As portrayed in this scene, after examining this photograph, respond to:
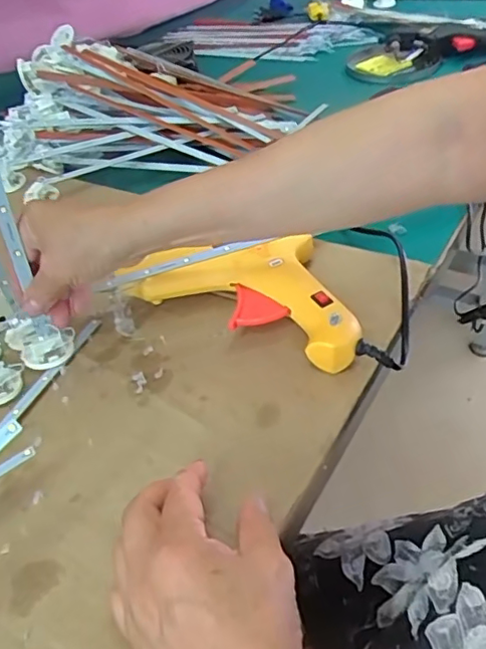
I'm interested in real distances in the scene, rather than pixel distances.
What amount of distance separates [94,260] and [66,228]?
0.03 metres

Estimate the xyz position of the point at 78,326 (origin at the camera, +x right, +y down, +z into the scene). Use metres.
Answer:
(-0.135, 0.001, 0.478)

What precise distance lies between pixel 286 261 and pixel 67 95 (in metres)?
0.42

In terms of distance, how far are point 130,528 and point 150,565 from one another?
3.1 cm

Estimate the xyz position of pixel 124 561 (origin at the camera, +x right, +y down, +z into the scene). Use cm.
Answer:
(-5.9, 11.5, 29.2)

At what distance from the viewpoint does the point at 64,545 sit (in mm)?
333

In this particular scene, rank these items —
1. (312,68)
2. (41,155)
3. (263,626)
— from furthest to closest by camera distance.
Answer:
(312,68) → (41,155) → (263,626)

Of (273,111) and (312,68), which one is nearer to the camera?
(273,111)

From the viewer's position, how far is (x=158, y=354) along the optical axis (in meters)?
0.45

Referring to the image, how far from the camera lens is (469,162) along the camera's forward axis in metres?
0.30

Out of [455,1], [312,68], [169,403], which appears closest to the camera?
[169,403]

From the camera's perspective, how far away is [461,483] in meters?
1.34

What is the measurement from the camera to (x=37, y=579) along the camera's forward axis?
1.057 ft

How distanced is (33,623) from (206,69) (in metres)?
0.89

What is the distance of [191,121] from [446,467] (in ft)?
3.31

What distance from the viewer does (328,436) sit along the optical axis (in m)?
0.38

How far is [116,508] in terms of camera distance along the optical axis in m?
0.35

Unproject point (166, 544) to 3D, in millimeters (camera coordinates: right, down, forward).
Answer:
(-35, 100, 273)

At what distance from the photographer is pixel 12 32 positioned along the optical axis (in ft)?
3.15

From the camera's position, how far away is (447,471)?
52.84 inches

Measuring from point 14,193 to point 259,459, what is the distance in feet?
1.53

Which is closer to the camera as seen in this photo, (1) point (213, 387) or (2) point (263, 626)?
(2) point (263, 626)

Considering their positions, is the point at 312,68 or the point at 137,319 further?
the point at 312,68
